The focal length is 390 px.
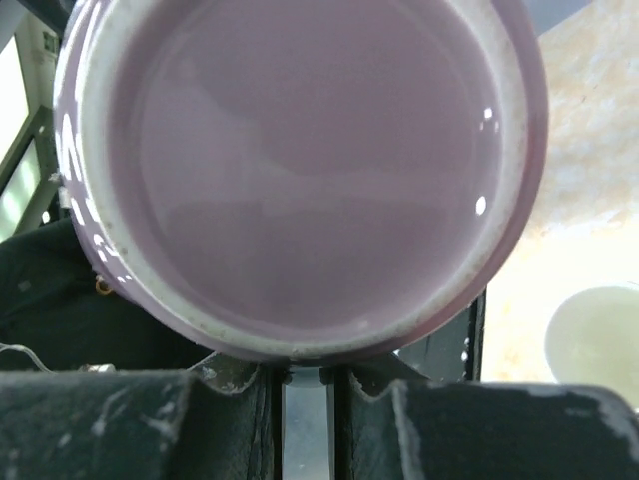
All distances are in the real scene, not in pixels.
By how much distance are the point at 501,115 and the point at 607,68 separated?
0.496 m

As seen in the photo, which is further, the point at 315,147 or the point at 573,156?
the point at 573,156

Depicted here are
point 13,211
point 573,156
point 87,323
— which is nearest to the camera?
point 573,156

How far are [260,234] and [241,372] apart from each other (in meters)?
0.027

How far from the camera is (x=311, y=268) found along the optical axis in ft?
0.264

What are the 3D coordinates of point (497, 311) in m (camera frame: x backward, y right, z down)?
(-0.451, 0.207, 0.079)

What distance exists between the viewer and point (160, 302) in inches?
2.94

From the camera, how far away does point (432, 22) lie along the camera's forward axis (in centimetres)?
7.4

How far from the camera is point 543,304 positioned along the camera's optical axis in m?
0.408

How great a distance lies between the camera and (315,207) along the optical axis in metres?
0.080

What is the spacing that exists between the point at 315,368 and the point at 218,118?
0.053m

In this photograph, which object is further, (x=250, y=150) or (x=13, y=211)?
(x=13, y=211)

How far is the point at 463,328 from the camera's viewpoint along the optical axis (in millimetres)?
483

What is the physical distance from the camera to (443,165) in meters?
0.083

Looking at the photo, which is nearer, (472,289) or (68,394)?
(68,394)

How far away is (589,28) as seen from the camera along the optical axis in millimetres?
480

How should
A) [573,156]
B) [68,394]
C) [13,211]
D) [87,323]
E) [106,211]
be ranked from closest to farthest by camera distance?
[68,394] < [106,211] < [573,156] < [87,323] < [13,211]

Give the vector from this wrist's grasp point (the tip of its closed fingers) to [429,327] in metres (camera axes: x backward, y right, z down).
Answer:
(0.065, 0.027, -0.002)

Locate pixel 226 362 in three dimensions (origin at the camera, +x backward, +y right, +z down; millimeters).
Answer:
(-80, -19, 24)

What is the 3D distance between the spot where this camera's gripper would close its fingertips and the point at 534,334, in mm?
351

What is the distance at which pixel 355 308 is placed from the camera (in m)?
0.082

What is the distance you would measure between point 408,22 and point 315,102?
0.077 feet

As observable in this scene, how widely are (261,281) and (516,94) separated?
0.062 meters

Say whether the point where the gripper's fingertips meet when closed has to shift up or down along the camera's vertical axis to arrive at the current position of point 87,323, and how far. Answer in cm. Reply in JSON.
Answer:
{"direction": "down", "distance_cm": 16.7}

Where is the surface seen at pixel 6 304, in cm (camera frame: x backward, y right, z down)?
(-85.8, -69.5, 13.6)

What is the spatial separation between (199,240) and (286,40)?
43 millimetres

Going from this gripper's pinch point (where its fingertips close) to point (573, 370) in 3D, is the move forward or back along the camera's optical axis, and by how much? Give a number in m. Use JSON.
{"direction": "forward", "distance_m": 0.111}
